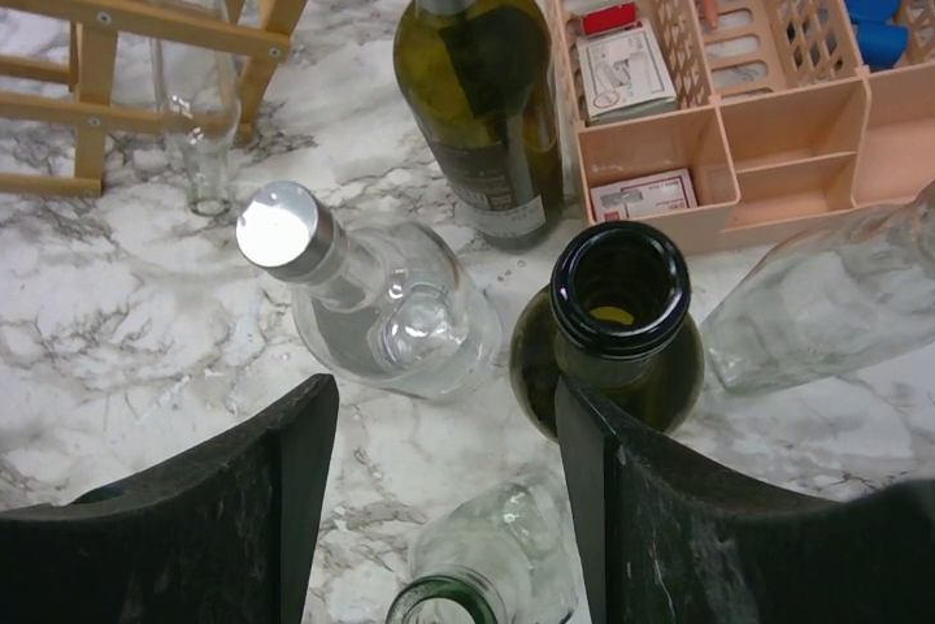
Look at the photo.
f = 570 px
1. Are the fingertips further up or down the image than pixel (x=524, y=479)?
In the image, the fingertips appear further up.
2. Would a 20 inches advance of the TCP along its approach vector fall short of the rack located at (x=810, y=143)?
No.
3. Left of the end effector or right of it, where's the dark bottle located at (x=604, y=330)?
Right, that's it.
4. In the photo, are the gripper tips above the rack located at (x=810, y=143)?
No.
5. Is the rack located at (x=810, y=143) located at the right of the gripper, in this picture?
Yes.
